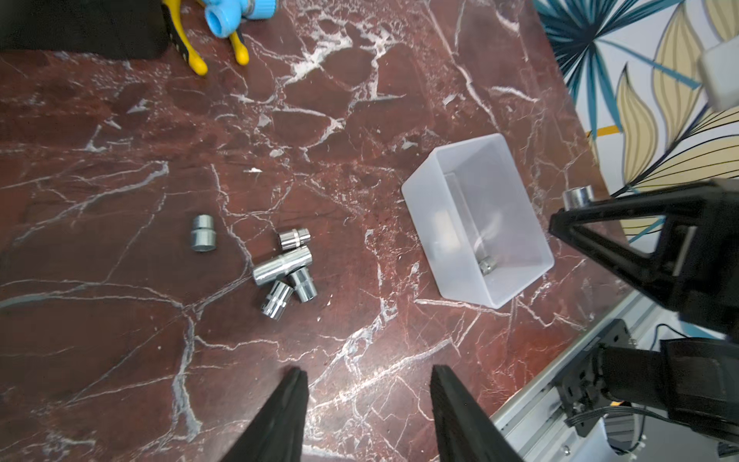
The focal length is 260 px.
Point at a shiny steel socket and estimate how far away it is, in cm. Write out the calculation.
Position in the image: (273, 270)
Opposite edges: (254, 278), (310, 253)
Size in pixels = sqrt((310 - 254)^2 + (278 - 253)^2) = 61 px
Actual size: about 4.7 cm
Distance = focal length * actual size / size in pixels = 260 * 4.7 / 61 = 20.0 cm
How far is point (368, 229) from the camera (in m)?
0.270
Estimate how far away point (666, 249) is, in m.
0.153
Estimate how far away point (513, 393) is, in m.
0.305
